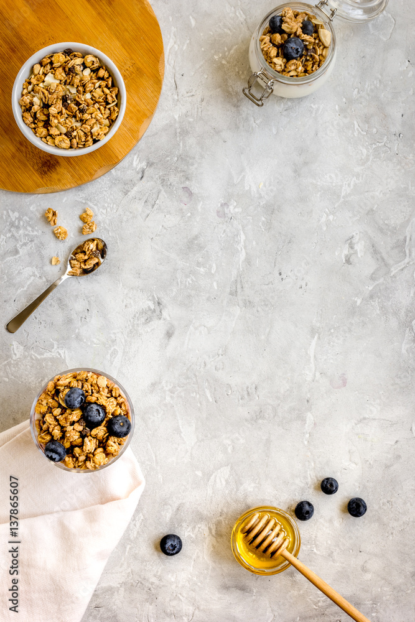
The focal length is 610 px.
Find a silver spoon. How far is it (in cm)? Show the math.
Location: (60, 280)
Endpoints: (8, 329), (104, 242)
Size in pixels = √((104 − 8)² + (329 − 242)²) = 130 px
True size ≈ 13.3 cm
Distance = focal length × true size ÷ size in pixels = 610 × 13.3 ÷ 130 = 62.4 cm
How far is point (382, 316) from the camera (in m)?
0.661
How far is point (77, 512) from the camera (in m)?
0.608
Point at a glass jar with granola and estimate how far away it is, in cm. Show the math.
Location: (81, 420)
Endpoints: (63, 468), (100, 371)
Size in pixels = √((100 − 63)² + (468 − 371)²) = 104 px
True size ≈ 9.5 cm
Distance = focal length × true size ÷ size in pixels = 610 × 9.5 ÷ 104 = 55.7 cm
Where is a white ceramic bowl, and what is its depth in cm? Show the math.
Location: (28, 73)
Endpoints: (15, 120), (119, 72)
Size in pixels = √((119 − 15)² + (120 − 72)²) = 115 px
True size ≈ 10.8 cm
Distance = focal length × true size ÷ size in pixels = 610 × 10.8 ÷ 115 = 57.3 cm
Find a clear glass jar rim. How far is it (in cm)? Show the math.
Location: (122, 393)
Endpoints: (35, 443), (127, 394)
Size in pixels = √((127 − 35)² + (443 − 394)²) = 104 px
True size ≈ 9.9 cm
Distance = focal length × true size ÷ size in pixels = 610 × 9.9 ÷ 104 = 58.1 cm
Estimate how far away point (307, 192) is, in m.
0.650
